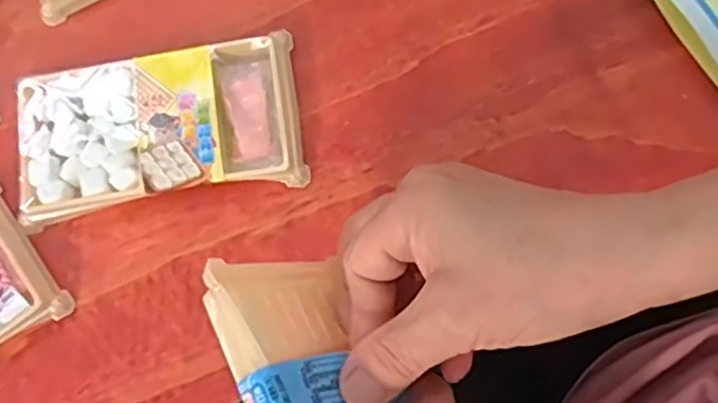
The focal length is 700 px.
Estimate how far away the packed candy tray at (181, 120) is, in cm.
33.9
